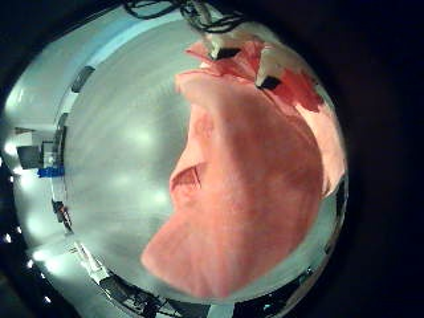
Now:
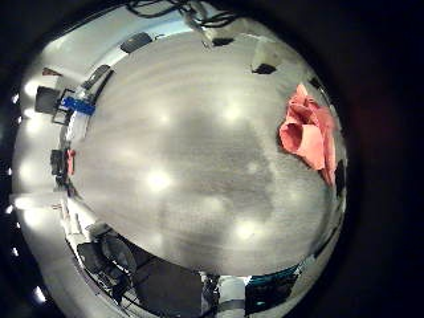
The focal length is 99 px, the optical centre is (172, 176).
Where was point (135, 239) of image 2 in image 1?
[123, 276]
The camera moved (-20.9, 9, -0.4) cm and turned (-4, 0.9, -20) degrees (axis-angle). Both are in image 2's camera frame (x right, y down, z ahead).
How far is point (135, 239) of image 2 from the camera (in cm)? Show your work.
In image 1: (123, 276)
Lens distortion: too large to triangulate
Depth ≈ 28.3 cm
